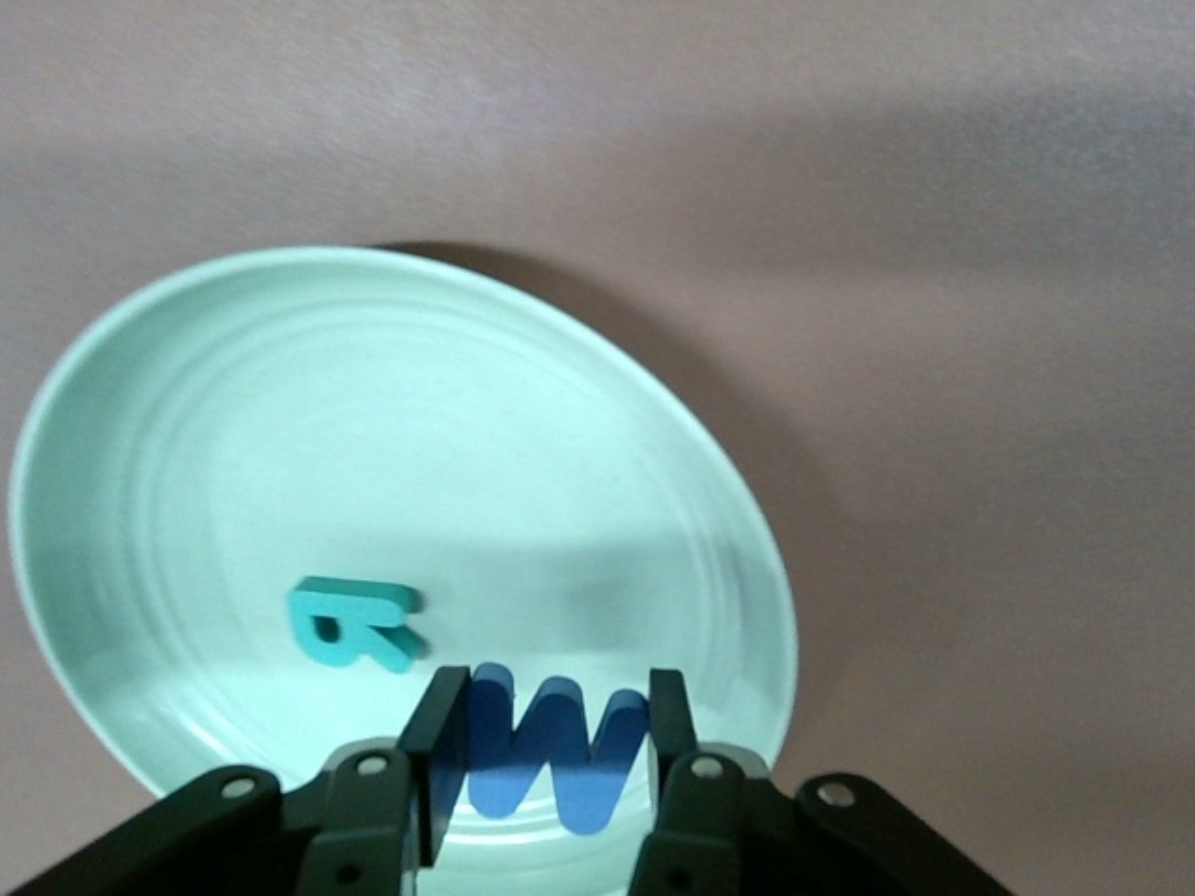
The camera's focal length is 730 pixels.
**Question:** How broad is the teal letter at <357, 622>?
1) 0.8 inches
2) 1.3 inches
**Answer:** 2

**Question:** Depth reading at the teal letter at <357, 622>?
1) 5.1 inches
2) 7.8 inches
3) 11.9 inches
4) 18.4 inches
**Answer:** 2

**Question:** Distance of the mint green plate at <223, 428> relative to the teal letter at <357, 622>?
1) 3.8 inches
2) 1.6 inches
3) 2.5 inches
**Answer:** 3

